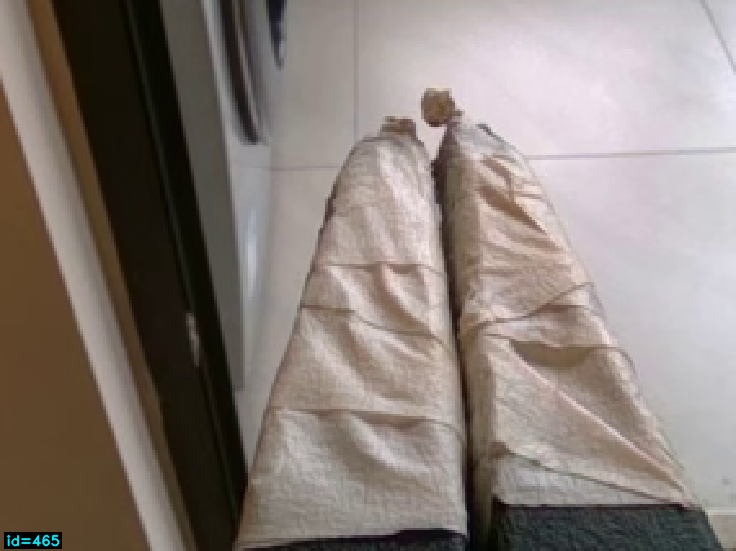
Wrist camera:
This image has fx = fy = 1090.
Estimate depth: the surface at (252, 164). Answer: The depth of the surface at (252, 164) is 1211 mm.
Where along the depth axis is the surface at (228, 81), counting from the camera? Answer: From the viewpoint of this photo, the surface at (228, 81) is 1010 mm away.
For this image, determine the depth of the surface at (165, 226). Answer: The scene depth at the surface at (165, 226) is 649 mm.
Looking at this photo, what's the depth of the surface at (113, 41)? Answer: The image puts the surface at (113, 41) at a depth of 549 mm.
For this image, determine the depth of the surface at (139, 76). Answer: The z-distance from the camera to the surface at (139, 76) is 570 mm.
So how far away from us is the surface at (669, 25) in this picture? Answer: The surface at (669, 25) appears at a camera distance of 1753 mm.
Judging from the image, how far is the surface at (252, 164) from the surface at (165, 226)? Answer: A string stretched from the surface at (252, 164) to the surface at (165, 226) would measure 569 mm.
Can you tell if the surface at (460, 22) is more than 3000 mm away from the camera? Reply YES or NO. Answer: NO.
